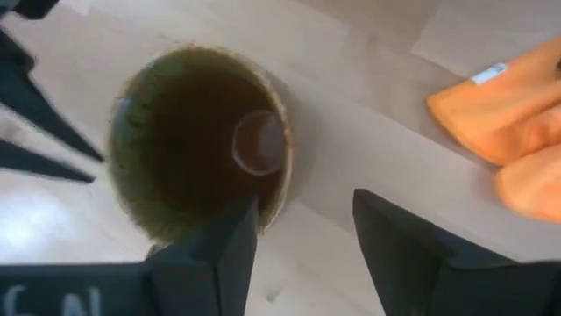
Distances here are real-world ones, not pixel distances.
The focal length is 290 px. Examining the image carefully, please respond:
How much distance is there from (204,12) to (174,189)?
0.17 metres

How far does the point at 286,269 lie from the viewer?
264 mm

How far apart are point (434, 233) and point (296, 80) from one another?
0.20 m

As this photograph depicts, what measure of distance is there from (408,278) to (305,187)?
18.3 cm

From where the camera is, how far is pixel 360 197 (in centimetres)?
9.8

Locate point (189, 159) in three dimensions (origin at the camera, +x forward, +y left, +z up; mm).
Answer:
(211, 67, -1)

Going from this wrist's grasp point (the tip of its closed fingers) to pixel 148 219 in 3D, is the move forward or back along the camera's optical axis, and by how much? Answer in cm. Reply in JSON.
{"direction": "forward", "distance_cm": 4.9}

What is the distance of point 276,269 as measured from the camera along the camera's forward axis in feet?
0.87

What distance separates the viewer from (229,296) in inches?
2.80

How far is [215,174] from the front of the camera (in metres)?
0.23

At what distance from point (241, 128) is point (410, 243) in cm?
20.5

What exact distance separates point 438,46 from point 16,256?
52.7 centimetres

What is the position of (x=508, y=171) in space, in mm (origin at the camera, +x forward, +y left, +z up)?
(191, -157, -9)

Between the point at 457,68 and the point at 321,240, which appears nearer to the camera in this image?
the point at 457,68

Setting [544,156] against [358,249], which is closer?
[544,156]

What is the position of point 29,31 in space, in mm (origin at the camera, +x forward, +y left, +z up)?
(323, 288, 145)

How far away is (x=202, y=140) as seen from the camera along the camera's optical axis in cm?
22.5

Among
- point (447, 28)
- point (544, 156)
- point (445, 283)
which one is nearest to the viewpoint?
point (445, 283)

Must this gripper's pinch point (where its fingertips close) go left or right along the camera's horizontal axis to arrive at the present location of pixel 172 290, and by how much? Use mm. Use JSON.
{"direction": "left", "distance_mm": 26}

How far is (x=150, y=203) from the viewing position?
0.17 m

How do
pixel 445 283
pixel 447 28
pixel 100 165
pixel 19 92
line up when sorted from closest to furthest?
pixel 445 283 → pixel 19 92 → pixel 447 28 → pixel 100 165

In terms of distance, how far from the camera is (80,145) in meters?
0.16

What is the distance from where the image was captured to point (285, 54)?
24.6cm

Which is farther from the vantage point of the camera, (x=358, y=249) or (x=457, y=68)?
(x=358, y=249)

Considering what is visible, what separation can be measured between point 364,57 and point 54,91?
339 millimetres

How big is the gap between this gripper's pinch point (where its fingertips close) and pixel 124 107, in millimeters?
114

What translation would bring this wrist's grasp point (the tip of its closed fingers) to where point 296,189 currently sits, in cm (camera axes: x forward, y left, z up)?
(14.5, -0.5, -1.0)
